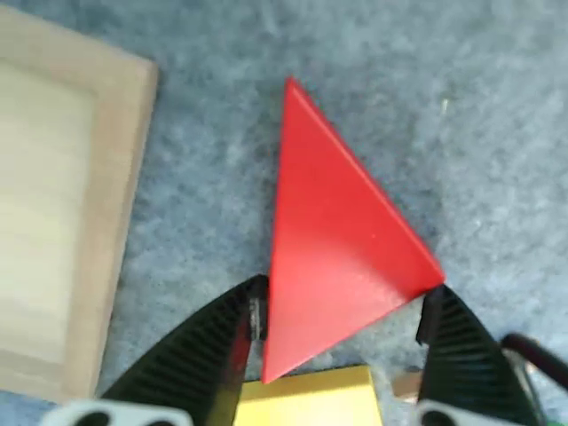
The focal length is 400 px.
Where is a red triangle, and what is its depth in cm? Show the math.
Position in the image: (350, 261)
Edge pixels: (274, 230), (422, 241)
Size in the image = √((422 - 274)² + (241 - 230)²) = 148 px
Physical size ≈ 3.9 cm
Distance from the camera = focal length · physical size / size in the image = 400 · 3.9 / 148 = 10.5 cm
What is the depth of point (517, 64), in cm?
9.3
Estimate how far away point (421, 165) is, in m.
0.105
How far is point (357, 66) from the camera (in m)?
0.094
